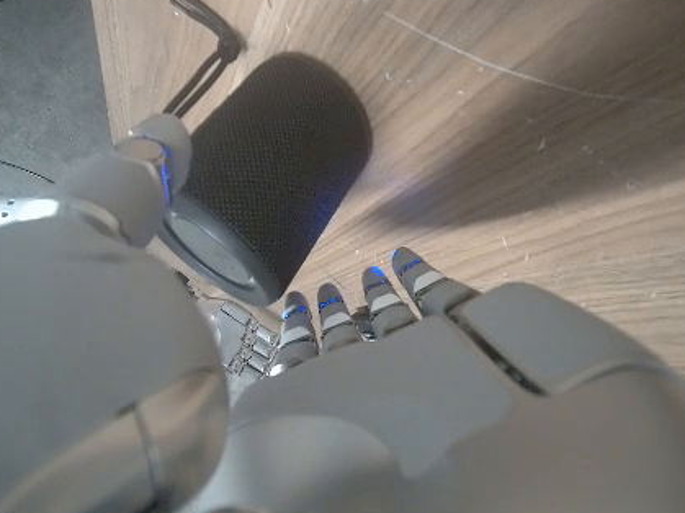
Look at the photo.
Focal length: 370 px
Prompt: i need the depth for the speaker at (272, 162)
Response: Around 15.9 centimeters

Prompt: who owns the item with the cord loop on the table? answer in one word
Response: unknown

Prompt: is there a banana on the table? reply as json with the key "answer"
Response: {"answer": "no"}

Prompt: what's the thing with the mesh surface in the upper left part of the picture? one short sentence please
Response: it's a dark cylindrical portable speaker.

